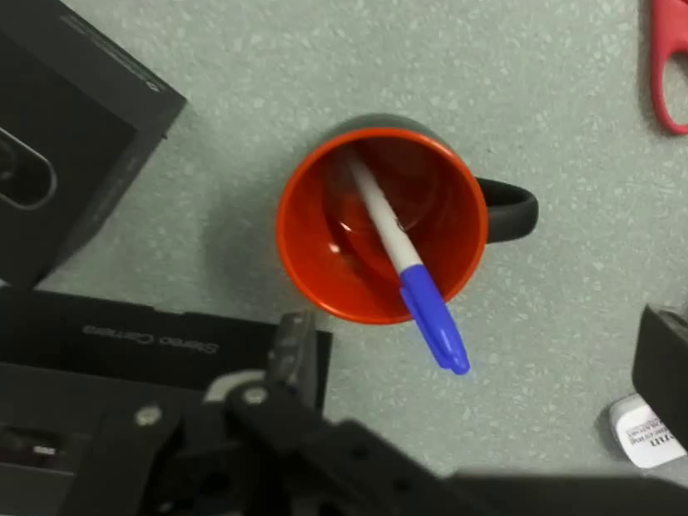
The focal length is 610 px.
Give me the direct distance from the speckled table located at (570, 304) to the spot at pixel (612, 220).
5.6cm
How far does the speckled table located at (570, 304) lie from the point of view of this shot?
36.2cm
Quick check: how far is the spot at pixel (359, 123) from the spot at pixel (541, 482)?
22.5cm
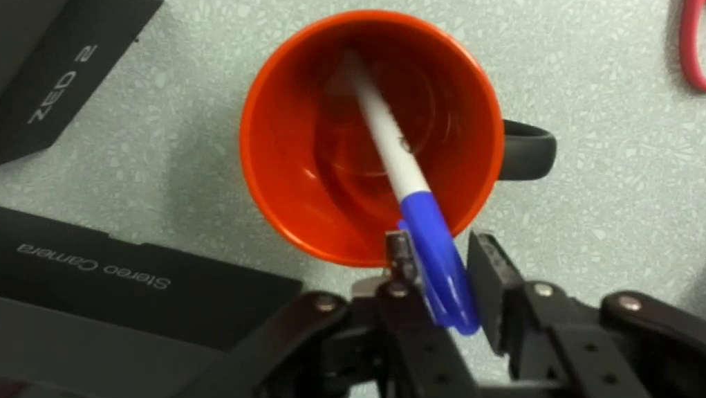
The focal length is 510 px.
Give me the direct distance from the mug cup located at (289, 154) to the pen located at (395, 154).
4.7cm
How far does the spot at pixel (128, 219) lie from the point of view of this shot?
27.9cm
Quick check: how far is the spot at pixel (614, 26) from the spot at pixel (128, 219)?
26.4cm
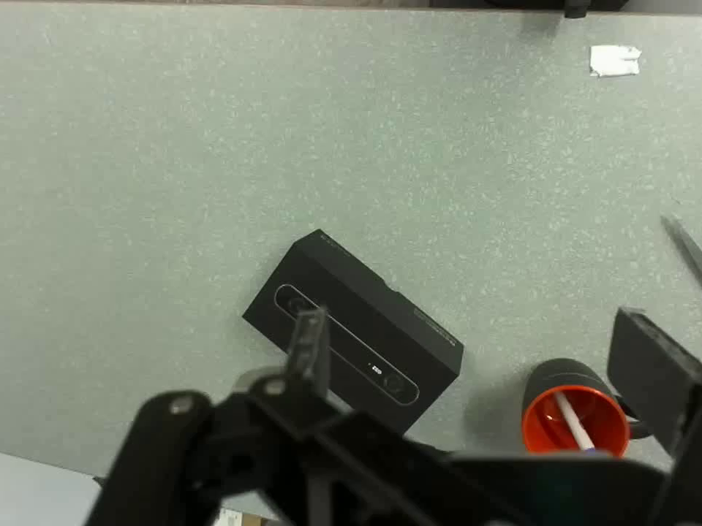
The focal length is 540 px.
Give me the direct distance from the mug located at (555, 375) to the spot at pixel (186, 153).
45.6cm
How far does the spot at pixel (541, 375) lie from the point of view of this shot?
52.0cm
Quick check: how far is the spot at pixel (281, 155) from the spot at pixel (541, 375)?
35.0cm
